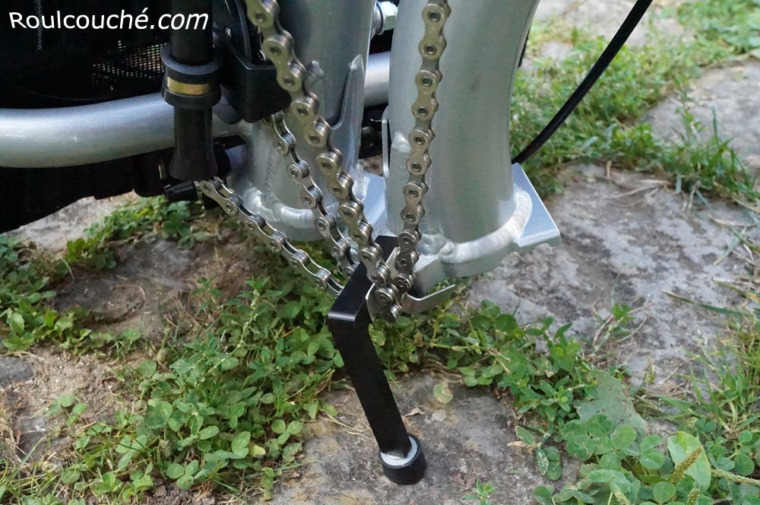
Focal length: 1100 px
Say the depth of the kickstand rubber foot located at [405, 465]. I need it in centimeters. About 62.1 cm from the camera.
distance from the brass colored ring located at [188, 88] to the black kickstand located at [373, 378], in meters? About 0.183 m, straight-line.
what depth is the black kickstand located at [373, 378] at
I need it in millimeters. Depth: 600 mm.
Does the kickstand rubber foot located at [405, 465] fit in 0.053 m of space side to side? Yep.
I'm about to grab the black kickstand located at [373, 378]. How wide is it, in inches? Probably around 0.7 in.
